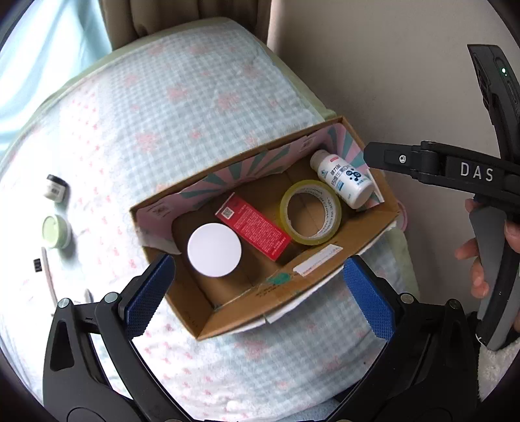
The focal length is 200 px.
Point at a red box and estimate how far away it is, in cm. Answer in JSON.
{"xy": [244, 218], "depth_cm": 27.1}
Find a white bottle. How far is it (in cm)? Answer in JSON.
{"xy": [353, 186], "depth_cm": 25.3}
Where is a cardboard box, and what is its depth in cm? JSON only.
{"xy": [210, 306], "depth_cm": 26.0}
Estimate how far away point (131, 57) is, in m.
0.348
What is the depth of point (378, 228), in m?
0.235
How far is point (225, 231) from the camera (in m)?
0.247
